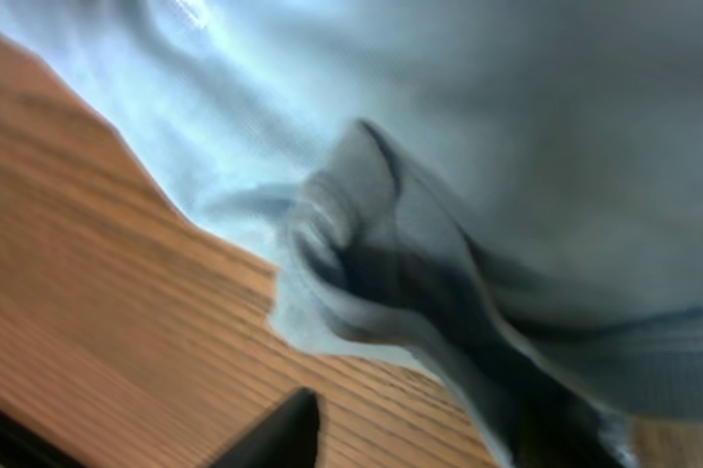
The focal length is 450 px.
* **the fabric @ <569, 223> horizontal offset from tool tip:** 1.4 inches right.
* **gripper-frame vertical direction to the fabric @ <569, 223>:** Up.
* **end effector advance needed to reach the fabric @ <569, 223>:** 1.1 inches.
